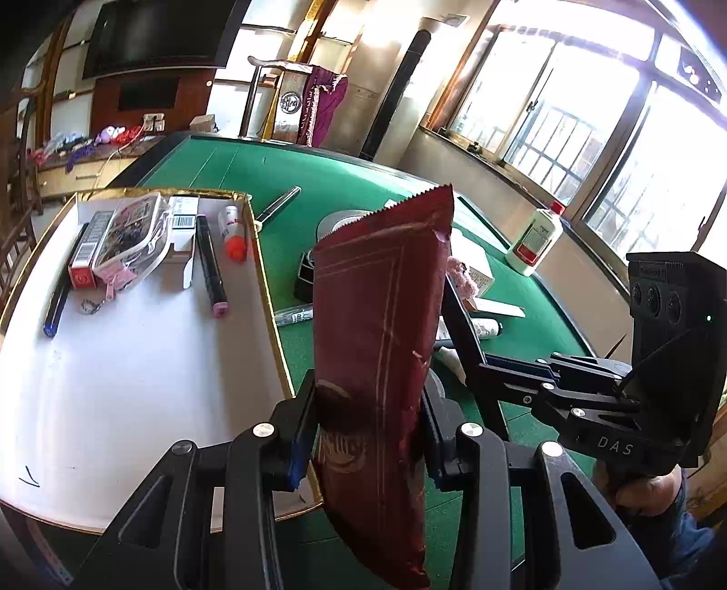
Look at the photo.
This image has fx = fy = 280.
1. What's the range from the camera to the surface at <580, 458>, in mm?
231 millimeters
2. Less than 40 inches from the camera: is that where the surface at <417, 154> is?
no
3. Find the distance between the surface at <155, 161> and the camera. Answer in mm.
344 millimeters
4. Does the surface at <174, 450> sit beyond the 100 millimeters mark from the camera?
no
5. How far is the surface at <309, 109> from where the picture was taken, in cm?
95 centimeters
